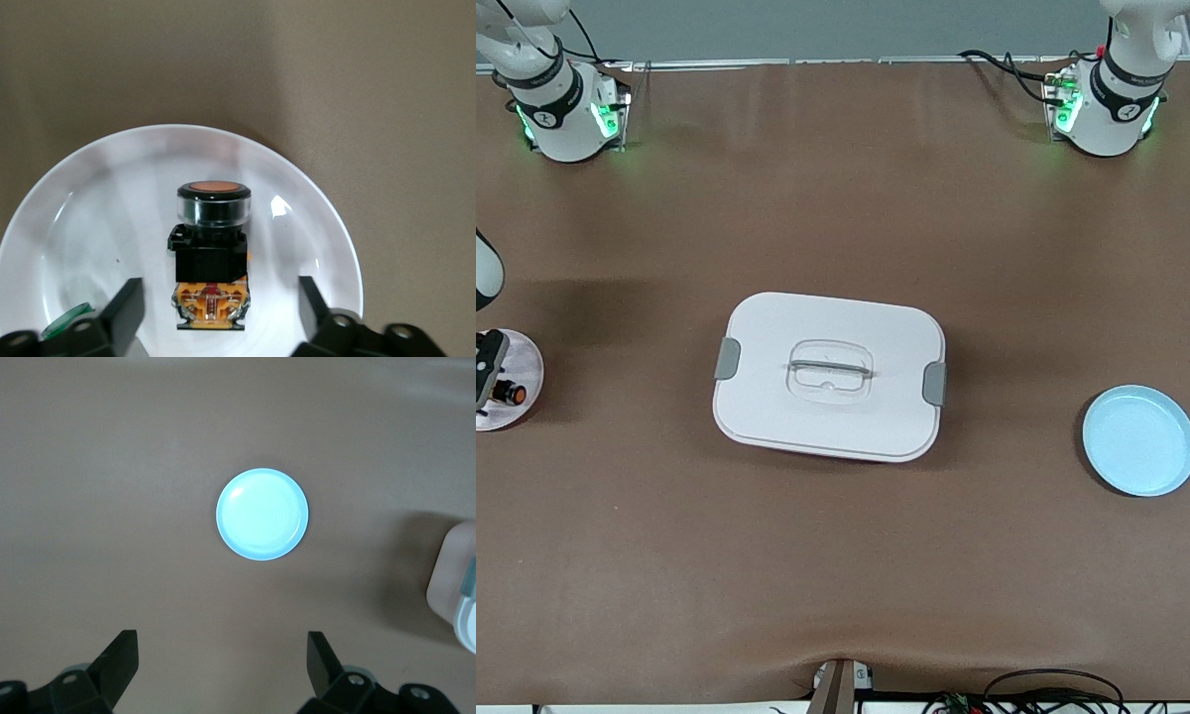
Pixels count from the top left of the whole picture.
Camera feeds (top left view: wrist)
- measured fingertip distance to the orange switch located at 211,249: 50 mm
